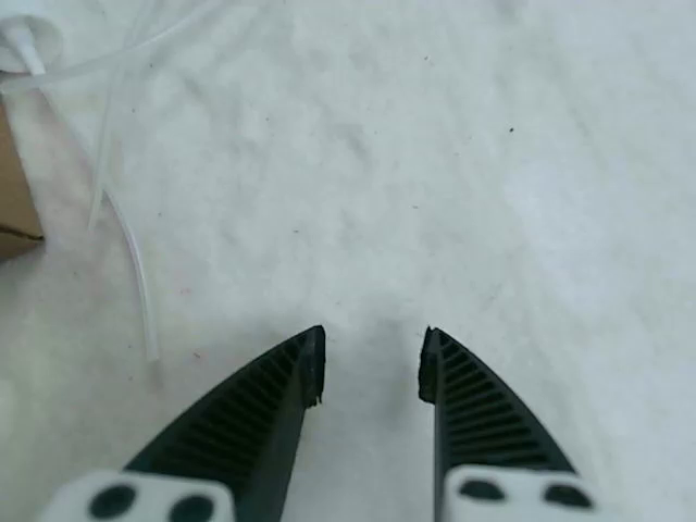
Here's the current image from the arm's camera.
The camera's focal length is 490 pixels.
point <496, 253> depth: 192 mm.
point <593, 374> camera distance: 188 mm.
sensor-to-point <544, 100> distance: 202 mm.
